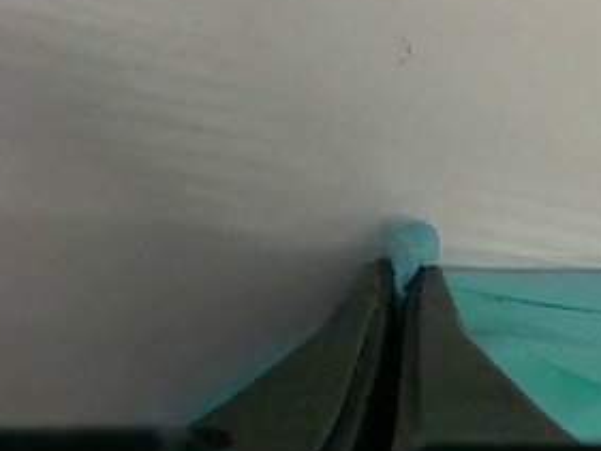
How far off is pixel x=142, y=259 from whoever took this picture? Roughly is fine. approx. 0.14 m
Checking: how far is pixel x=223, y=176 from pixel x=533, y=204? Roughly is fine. approx. 0.06 m
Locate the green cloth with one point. x=411, y=240
